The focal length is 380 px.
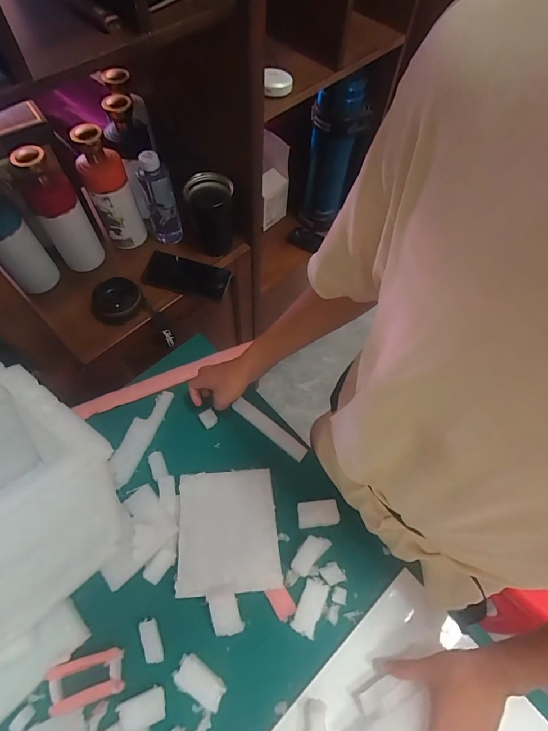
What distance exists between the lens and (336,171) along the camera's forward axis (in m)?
0.95

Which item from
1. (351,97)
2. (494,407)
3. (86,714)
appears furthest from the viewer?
(351,97)

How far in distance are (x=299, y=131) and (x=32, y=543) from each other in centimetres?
97.4

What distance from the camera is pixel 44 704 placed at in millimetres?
497

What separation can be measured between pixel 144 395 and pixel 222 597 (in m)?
0.35

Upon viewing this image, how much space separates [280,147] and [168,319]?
54.4 cm

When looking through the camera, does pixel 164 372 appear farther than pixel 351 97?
No

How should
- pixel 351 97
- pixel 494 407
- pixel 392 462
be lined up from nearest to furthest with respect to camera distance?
pixel 494 407, pixel 392 462, pixel 351 97

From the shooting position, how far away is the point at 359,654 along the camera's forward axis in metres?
0.54

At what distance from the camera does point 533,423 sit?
22.3cm

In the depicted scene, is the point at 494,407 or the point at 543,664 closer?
the point at 494,407

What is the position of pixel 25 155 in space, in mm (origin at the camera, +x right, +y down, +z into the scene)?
(-372, -315, 548)

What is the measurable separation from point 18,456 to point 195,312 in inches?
15.23

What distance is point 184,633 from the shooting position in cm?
53.8

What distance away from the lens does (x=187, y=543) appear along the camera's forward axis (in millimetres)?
554

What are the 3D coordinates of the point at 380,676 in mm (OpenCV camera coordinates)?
(138, 403, 504)

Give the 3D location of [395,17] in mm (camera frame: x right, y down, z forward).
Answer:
(222, -634, 669)

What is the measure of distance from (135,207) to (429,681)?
2.728 ft

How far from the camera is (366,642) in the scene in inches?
21.36

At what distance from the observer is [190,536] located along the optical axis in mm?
559

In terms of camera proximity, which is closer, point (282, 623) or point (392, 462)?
point (392, 462)

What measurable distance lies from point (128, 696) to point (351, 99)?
1096 mm

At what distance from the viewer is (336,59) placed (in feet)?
2.04
